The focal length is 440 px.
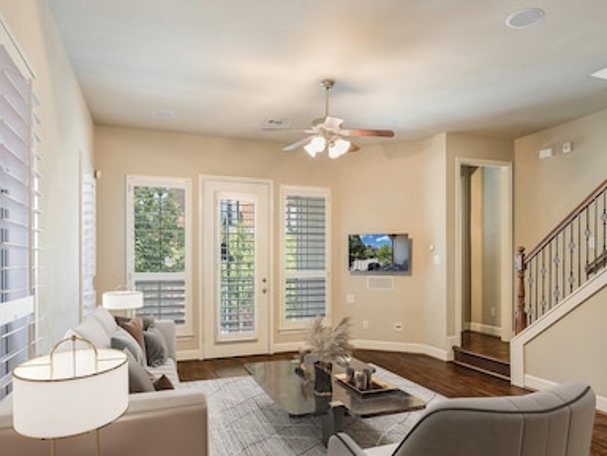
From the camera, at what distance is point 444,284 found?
5.66m

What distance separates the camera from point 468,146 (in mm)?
5871

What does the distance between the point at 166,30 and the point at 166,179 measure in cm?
277

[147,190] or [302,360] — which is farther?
[147,190]

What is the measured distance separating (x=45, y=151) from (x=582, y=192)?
5.42 metres

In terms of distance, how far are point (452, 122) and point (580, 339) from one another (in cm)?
290

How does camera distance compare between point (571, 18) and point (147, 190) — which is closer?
point (571, 18)

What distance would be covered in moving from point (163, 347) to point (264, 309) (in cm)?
221

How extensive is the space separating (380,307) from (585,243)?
275 centimetres

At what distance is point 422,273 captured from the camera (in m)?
6.11

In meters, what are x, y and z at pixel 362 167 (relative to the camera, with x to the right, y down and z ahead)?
(0.90, -0.88, 6.54)

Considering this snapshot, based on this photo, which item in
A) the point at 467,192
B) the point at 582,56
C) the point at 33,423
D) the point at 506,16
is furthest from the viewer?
the point at 467,192

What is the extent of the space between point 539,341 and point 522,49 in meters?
2.73

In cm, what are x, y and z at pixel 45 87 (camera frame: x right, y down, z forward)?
(-159, -85, 287)

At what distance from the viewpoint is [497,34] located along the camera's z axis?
3.29 m

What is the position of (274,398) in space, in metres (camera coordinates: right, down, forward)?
(-0.21, 1.26, 3.16)

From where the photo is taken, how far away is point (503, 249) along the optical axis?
20.3 feet

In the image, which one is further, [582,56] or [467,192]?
[467,192]

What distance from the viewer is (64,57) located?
3564 mm

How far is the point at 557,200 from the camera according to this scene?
543 cm

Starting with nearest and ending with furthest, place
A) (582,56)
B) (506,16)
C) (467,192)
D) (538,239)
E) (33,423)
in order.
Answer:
(33,423) < (506,16) < (582,56) < (538,239) < (467,192)

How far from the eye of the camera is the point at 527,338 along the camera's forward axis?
4.35 meters

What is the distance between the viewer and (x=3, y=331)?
211 cm
